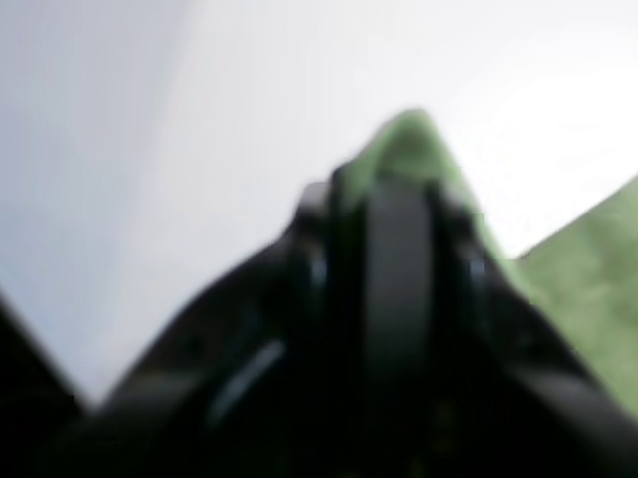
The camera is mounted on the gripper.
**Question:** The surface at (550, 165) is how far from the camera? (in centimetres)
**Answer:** 21.0 centimetres.

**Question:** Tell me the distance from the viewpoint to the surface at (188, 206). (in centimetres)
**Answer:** 19.8 centimetres.

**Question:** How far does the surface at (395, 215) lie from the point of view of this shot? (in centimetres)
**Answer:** 10.5 centimetres.

